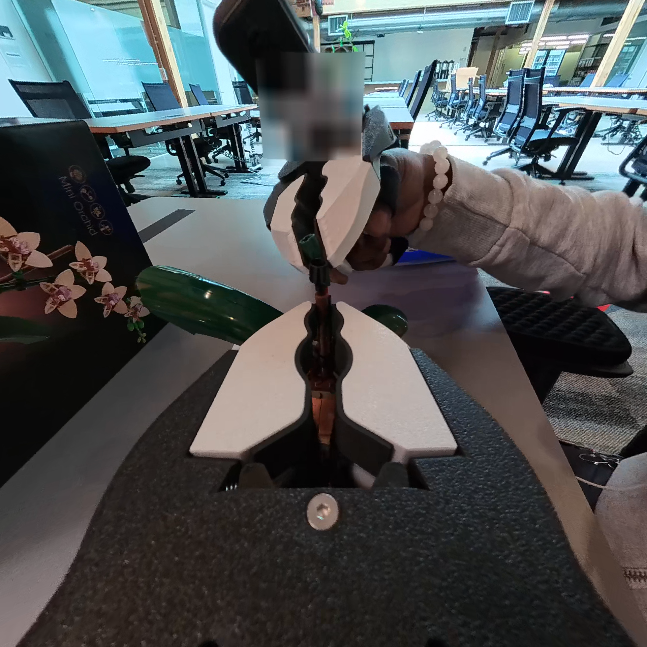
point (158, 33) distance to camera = 320.9 centimetres
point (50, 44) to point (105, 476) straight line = 612.6 centimetres
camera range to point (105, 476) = 19.0 centimetres
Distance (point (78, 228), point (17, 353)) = 9.9 centimetres
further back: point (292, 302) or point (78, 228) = point (292, 302)
